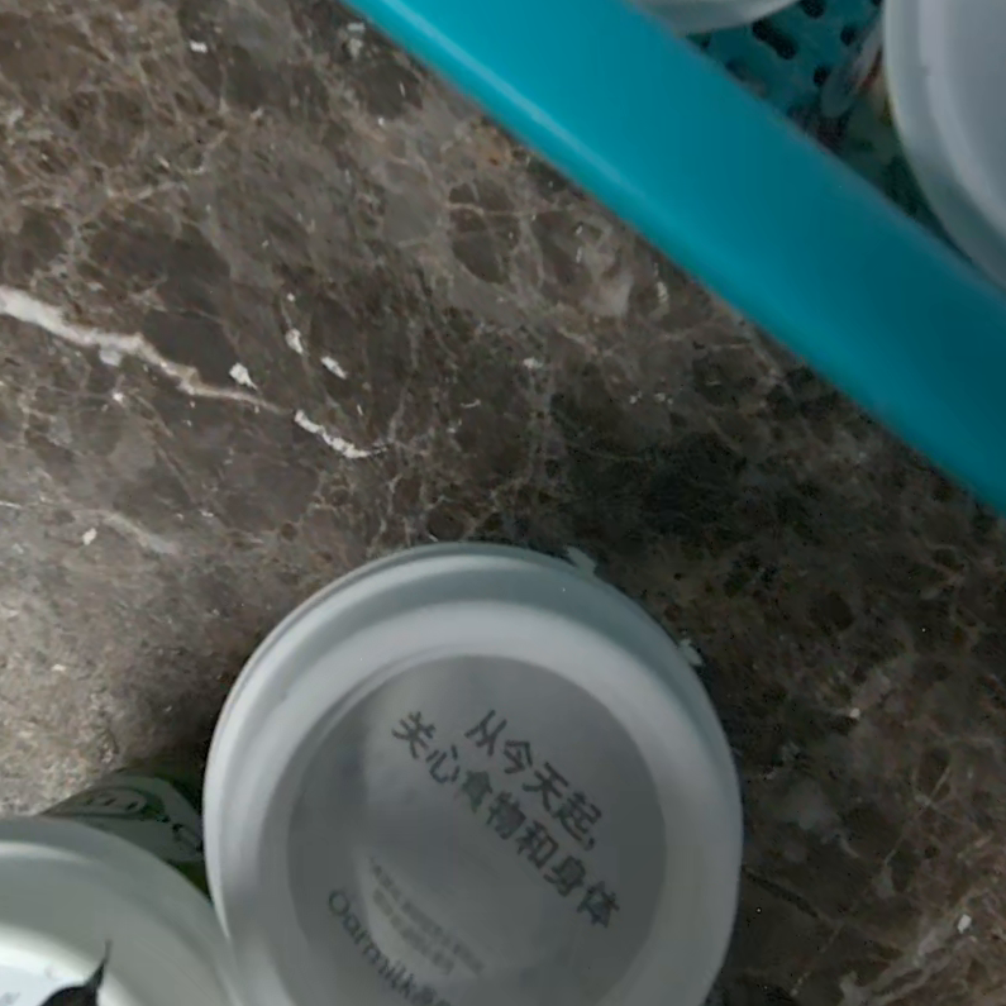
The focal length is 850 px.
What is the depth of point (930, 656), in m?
0.18
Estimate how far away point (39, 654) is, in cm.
18.4
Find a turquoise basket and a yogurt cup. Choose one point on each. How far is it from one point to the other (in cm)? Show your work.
Turquoise basket: pixel (767, 223), depth ≈ 7.3 cm
Yogurt cup: pixel (472, 782), depth ≈ 11.4 cm
Gap across the image ≈ 6.0 cm
Depth gap = 11.4 - 7.3 = 4.1 cm
Straight-line distance = √(gap across the image² + depth gap²) = √(6.0² + 4.1²) = 7.3 cm
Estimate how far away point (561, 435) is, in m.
0.18
